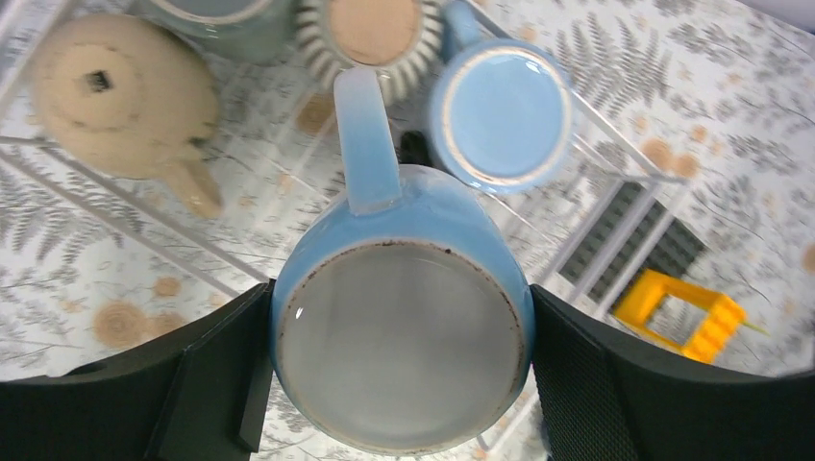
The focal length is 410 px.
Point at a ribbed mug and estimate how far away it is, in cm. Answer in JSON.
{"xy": [370, 39], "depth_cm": 26.1}
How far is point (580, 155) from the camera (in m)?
0.43
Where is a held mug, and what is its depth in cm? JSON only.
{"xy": [402, 336], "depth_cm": 11.0}
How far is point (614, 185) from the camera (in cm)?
44.0
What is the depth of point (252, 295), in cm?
12.5
